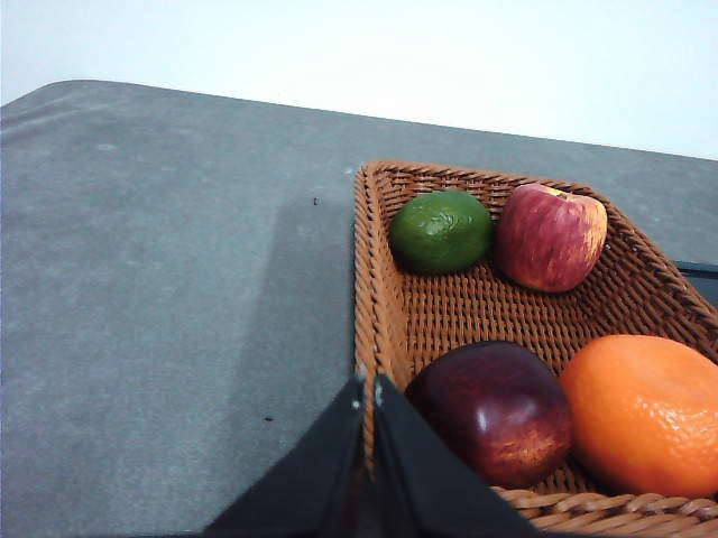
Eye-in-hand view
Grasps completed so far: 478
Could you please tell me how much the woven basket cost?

I'm sorry, but the basket's price can't be determined from this photo.

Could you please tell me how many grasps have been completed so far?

So far, 478 grasps have been completed.

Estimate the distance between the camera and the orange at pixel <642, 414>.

Approximately 8.1 inches.

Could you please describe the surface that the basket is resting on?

It is resting on a flat, grey surface that looks like fabric.

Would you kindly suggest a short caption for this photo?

Colourful fruit in a brown woven basket

